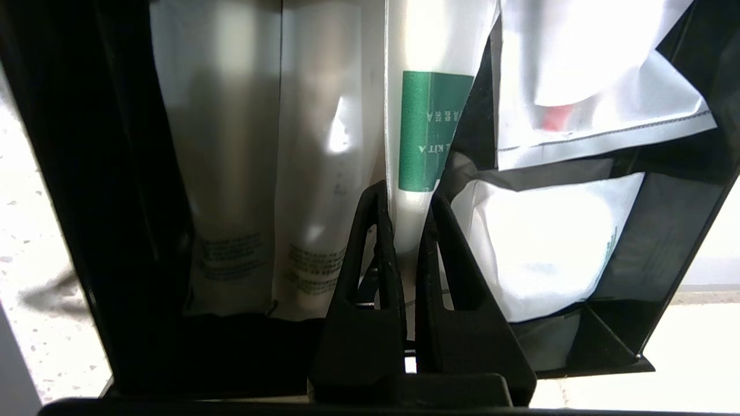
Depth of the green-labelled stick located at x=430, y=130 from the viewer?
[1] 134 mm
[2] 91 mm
[2] 91 mm
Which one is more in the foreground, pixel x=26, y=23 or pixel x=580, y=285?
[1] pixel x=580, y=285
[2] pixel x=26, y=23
[2] pixel x=26, y=23
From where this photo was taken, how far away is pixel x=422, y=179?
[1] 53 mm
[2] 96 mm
[2] 96 mm
